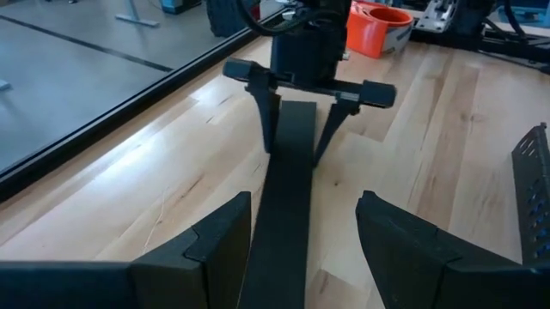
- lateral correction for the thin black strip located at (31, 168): left
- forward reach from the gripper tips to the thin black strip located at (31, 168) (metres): 0.191
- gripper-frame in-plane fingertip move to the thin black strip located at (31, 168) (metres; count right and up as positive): -0.290, -0.064
